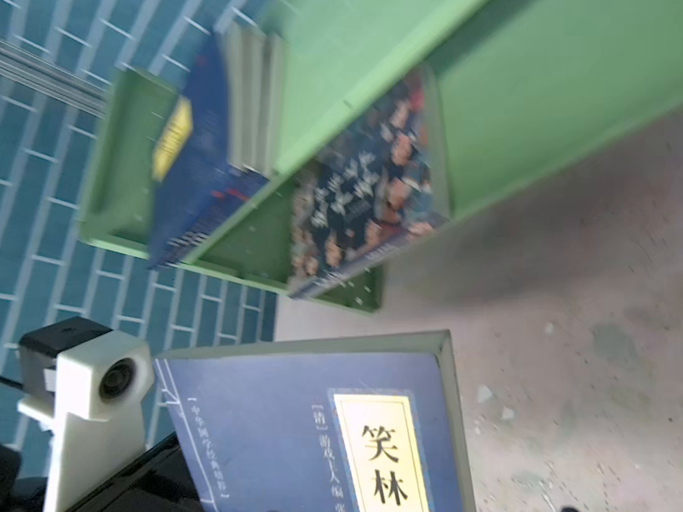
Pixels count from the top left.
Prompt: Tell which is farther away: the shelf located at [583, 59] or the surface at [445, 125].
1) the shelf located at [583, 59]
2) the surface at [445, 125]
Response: 2

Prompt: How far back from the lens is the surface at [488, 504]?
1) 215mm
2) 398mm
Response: 2

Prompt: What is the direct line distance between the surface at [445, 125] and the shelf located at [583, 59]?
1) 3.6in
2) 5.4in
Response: 2

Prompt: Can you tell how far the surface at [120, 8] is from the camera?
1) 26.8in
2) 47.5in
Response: 1

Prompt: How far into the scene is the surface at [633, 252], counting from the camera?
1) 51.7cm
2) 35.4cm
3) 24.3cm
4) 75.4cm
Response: 2

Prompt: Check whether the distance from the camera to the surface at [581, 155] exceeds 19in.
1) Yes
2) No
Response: 2

